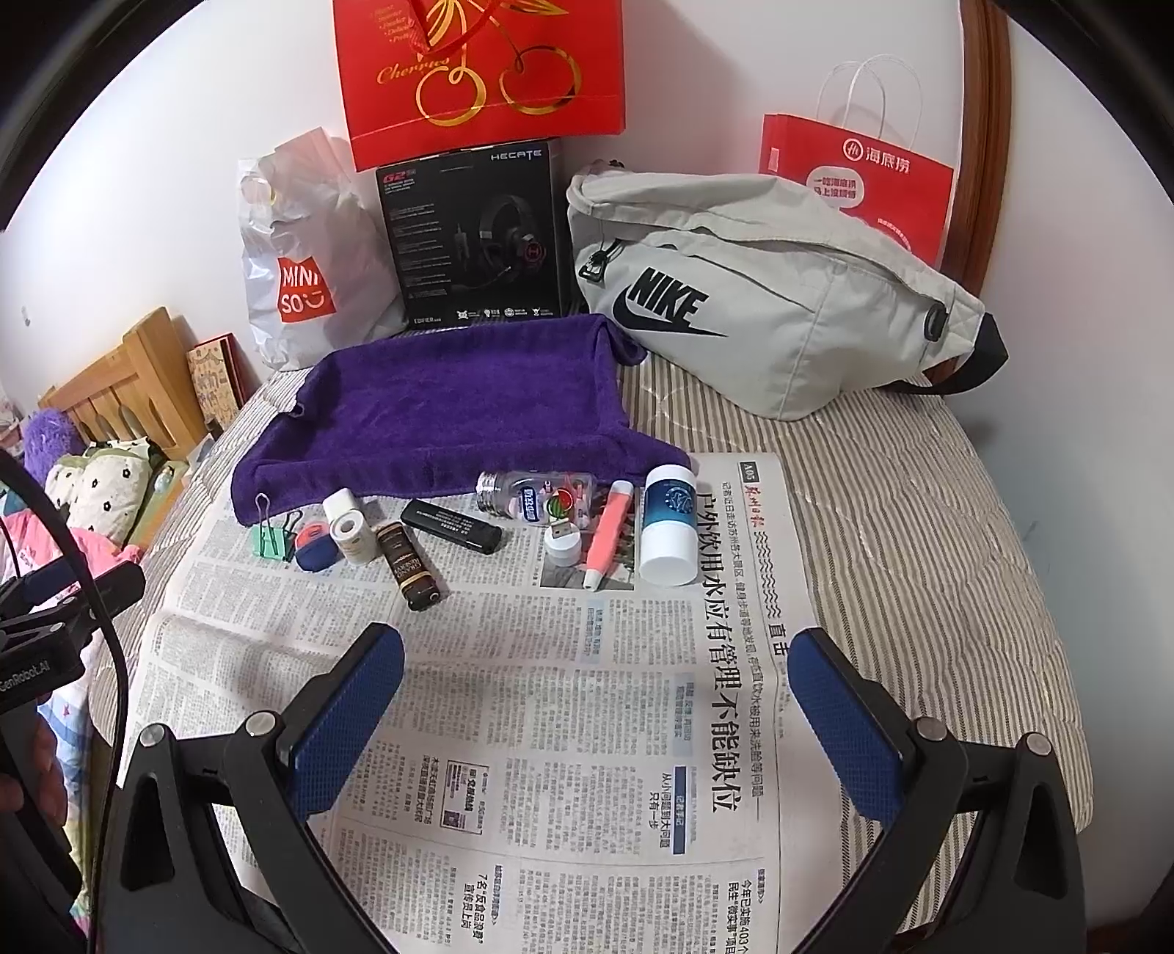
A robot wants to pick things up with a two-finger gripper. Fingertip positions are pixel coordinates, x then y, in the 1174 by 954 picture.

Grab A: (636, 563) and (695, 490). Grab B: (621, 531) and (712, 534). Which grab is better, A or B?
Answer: B

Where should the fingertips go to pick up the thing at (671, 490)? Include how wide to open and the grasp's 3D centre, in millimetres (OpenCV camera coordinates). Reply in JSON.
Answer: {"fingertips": [[627, 528], [709, 534]], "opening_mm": 56, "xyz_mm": [48, 22, 297]}

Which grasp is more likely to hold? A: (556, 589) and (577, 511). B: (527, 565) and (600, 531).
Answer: B

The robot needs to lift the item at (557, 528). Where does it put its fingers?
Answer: [[531, 553], [597, 543]]

